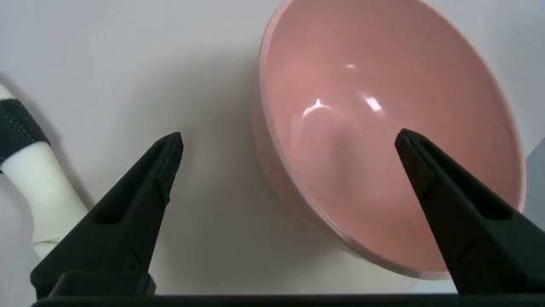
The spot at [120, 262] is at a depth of 0.073 m.
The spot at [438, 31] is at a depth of 0.163 m.
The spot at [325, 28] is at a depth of 0.167 m.
